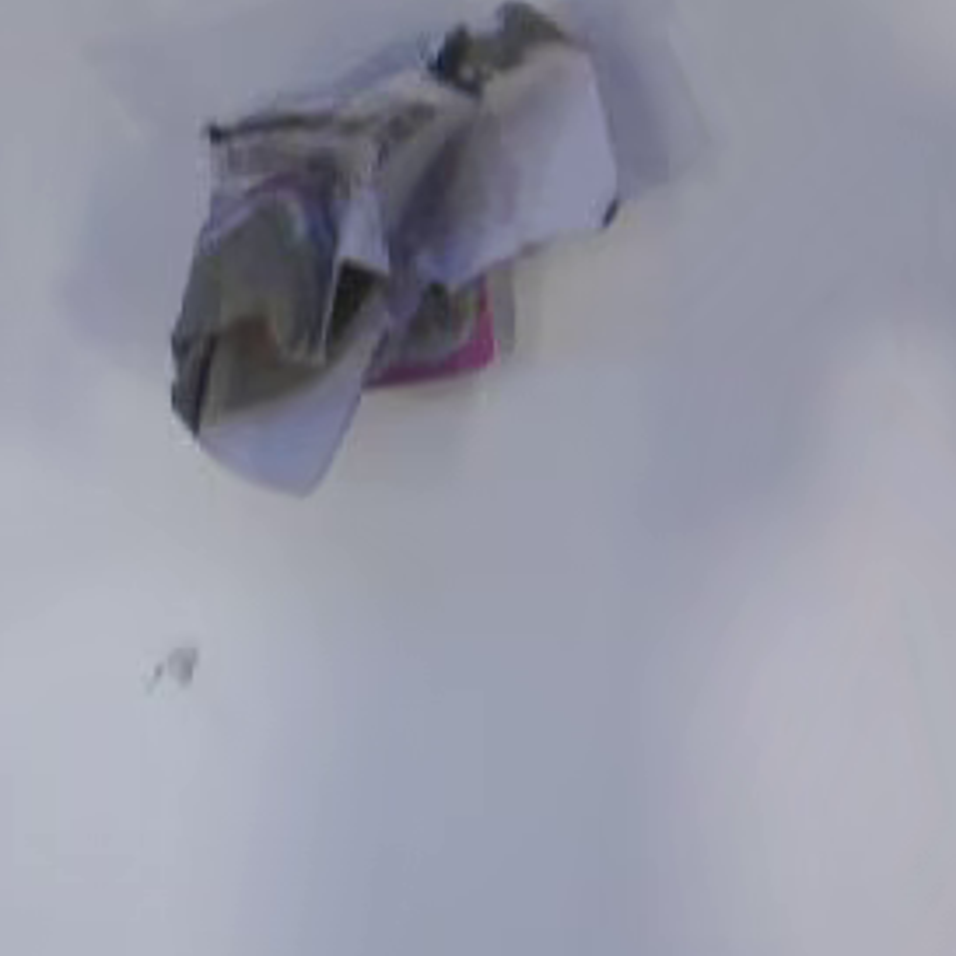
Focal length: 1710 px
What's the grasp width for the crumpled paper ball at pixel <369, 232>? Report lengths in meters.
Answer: Around 0.039 meters.
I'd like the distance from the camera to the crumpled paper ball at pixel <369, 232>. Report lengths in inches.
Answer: Around 7.2 inches.
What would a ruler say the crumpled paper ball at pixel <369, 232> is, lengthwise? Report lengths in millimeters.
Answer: Around 58 millimeters.
